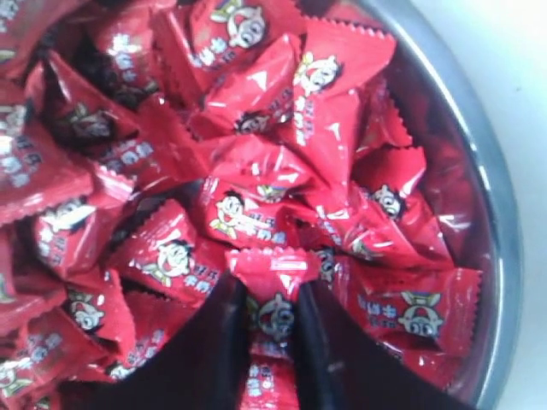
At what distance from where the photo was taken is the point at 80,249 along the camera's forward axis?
11.8 centimetres

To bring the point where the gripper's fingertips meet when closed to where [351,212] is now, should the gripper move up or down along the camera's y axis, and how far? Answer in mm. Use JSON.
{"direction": "up", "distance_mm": 24}

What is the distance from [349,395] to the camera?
6.2 centimetres

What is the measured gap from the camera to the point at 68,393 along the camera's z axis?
150 millimetres

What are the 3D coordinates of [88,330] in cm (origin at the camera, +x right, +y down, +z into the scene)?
(-5.8, 4.6, 13.5)

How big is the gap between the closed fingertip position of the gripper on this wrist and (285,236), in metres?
0.02

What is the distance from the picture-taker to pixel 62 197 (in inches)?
4.33

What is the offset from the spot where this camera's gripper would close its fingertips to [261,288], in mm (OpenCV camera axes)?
(-2, -7, -17)

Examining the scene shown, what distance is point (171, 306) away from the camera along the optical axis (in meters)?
0.14

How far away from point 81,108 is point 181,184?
0.04 m

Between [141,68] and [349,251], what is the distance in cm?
8.4

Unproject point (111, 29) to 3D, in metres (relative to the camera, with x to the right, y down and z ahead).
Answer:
(-0.044, -0.043, 0.116)

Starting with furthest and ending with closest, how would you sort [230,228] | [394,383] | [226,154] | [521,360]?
[521,360] → [230,228] → [226,154] → [394,383]

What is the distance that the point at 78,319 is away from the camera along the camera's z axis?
13.3 cm

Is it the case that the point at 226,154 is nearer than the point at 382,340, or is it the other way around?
the point at 226,154

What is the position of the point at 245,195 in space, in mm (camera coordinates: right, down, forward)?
(-8, 3, 133)

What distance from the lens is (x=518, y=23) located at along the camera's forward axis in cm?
14.0

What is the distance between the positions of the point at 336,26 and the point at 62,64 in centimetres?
7.1

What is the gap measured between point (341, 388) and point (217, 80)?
9.0cm

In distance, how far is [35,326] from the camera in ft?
0.42

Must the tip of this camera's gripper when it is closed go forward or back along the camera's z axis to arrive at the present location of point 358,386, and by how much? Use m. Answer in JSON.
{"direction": "back", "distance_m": 0.055}

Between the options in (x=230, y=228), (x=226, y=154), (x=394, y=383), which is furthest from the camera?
(x=230, y=228)

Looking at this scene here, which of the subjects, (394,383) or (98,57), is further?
(98,57)

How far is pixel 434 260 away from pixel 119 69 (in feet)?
0.36

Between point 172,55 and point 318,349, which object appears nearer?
point 318,349

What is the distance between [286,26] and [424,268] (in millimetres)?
83

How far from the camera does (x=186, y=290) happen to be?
138 mm
